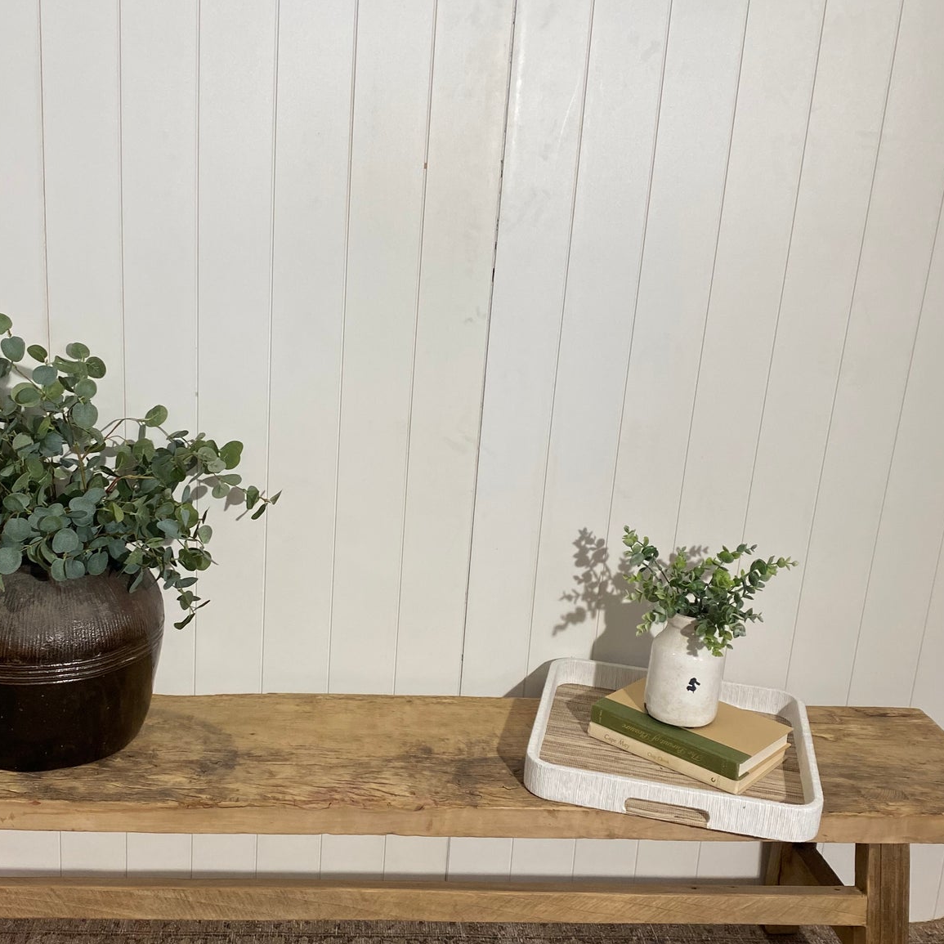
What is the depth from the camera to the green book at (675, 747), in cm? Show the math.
Opposite edges: (591, 706), (779, 757)
Real size across the view ≈ 30.6 cm
Size in pixels = √((779 - 591)² + (757 - 706)²) = 195 px
Focal length ≈ 1120 px
Distance from the camera = focal length × real size / size in pixels = 1120 × 30.6 / 195 = 175.8 cm
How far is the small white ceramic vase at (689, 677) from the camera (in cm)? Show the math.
Opposite edges: (683, 615), (683, 727)
Real size across the view ≈ 17.6 cm
Size in pixels = 727 - 615 = 112 px
Distance from the camera = focal length × real size / size in pixels = 1120 × 17.6 / 112 = 176.0 cm
